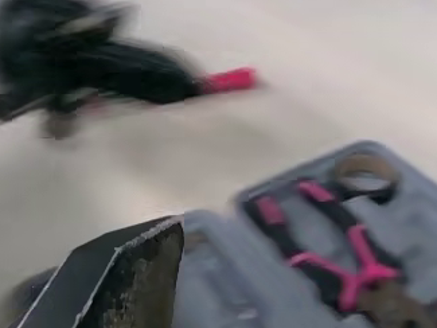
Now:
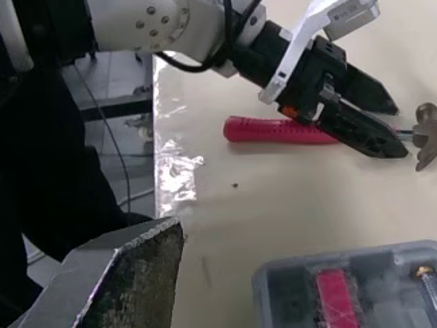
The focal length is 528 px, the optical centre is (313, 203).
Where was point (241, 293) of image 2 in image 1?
[7, 325]
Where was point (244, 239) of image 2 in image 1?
[1, 269]
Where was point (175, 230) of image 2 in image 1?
on the gripper
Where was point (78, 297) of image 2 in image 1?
on the gripper
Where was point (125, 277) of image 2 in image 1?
on the gripper
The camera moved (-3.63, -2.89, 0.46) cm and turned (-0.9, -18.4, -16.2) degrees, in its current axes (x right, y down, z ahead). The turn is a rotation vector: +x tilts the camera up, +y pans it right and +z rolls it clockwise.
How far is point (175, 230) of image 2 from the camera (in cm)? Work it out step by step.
In image 1: it moves with the camera, so can't triangulate
Estimated depth: about 9.7 cm
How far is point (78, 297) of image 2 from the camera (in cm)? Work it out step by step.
In image 1: it moves with the camera, so can't triangulate
Estimated depth: about 6.4 cm
